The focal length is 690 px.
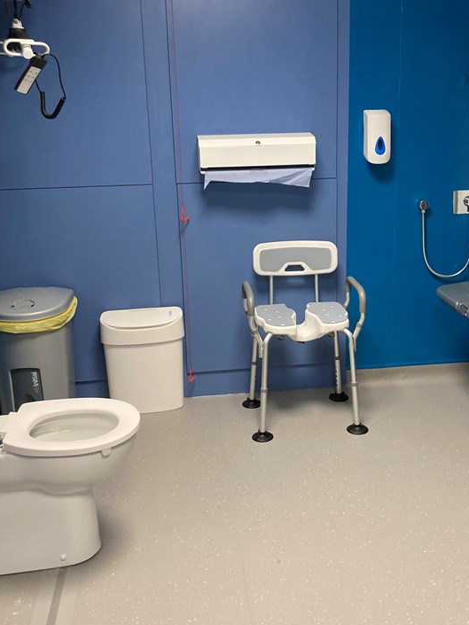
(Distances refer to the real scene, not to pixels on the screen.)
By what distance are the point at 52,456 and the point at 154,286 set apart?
136 cm

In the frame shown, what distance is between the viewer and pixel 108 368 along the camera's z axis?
3.32m

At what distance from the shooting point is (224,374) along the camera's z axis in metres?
3.53

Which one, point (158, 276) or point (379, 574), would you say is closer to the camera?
point (379, 574)

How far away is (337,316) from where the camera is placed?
3.06m

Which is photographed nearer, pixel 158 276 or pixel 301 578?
pixel 301 578

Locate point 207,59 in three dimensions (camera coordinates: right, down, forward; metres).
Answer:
(-0.13, -1.15, 3.10)

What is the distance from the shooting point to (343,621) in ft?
6.71

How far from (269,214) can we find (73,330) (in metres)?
1.10

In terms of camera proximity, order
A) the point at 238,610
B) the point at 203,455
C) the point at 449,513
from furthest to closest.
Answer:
1. the point at 203,455
2. the point at 449,513
3. the point at 238,610

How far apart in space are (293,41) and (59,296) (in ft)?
5.18

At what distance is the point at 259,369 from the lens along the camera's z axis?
3568 millimetres

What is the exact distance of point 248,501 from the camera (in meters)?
2.66

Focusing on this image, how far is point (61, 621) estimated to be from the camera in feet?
6.86

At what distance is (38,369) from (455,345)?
83.6 inches

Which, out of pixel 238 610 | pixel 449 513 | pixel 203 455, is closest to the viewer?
pixel 238 610

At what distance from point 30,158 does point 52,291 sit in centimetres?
61

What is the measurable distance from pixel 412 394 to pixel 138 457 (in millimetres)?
1414

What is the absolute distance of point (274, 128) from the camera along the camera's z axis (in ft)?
10.6

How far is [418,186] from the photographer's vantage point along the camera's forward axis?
3399 millimetres

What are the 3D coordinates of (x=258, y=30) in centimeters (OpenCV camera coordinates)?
(11, -129, 309)

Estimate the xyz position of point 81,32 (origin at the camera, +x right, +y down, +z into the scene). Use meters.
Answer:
(-0.67, -1.23, 3.00)
